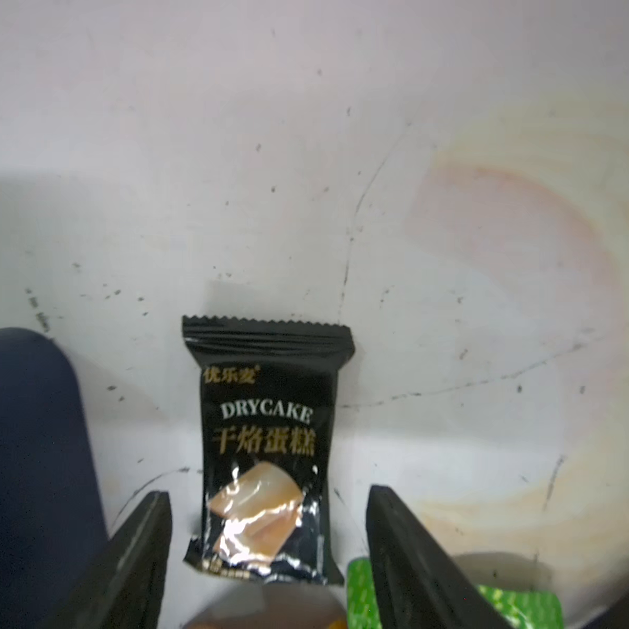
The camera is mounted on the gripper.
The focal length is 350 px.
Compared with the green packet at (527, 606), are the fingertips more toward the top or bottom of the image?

The fingertips are closer to the top edge than the green packet at (527, 606).

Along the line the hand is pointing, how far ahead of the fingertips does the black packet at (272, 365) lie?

The fingertips would draw even with the black packet at (272, 365) after a forward move of 1.0 inches.

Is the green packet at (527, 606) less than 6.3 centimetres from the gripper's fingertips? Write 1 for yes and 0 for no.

0

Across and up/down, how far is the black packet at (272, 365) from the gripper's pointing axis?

The sideways and vertical offset from the gripper's axis to the black packet at (272, 365) is 0.1 inches right and 1.0 inches up.

